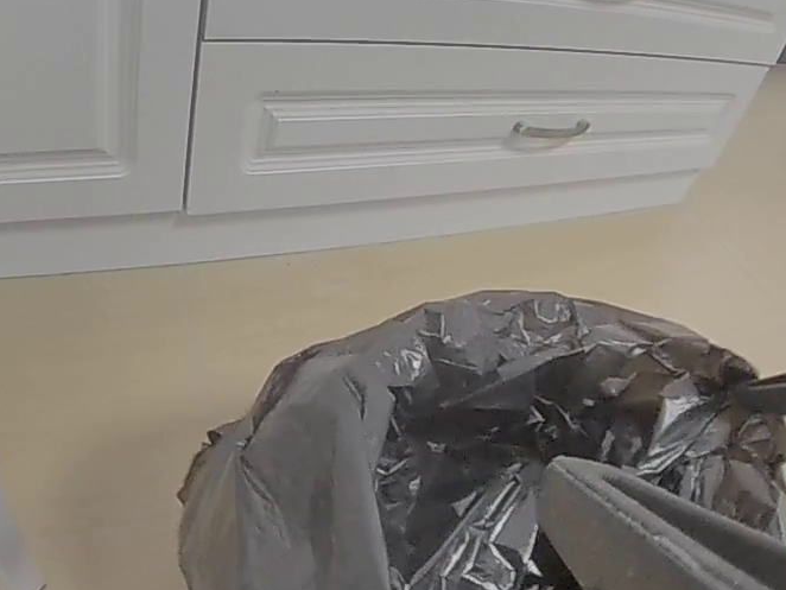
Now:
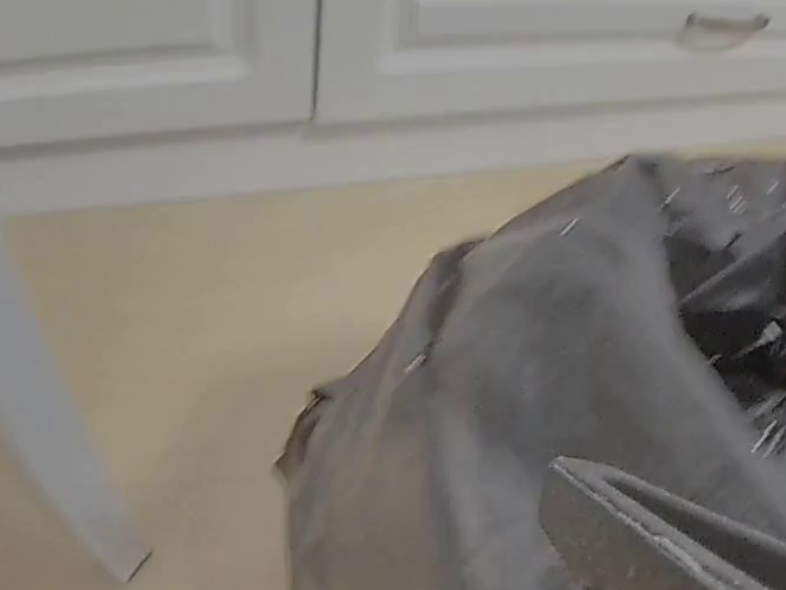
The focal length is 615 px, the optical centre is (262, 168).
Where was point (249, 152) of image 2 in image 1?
[129, 235]
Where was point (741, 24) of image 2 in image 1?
[563, 129]
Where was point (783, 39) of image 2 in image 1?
[604, 138]
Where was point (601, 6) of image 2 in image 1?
[437, 120]
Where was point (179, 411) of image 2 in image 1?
[68, 464]
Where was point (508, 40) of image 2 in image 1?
[355, 147]
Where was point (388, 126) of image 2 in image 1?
[250, 215]
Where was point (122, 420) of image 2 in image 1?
[20, 472]
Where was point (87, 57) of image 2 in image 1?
out of view
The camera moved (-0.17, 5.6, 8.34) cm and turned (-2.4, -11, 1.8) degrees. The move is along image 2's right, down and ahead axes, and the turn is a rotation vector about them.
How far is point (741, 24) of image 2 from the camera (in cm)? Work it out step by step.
In image 1: (563, 129)
Lens distortion: too large to triangulate
Estimated depth ≈ 47.9 cm
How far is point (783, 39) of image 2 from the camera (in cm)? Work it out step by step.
In image 1: (604, 138)
Lens distortion: too large to triangulate
Estimated depth ≈ 51.4 cm
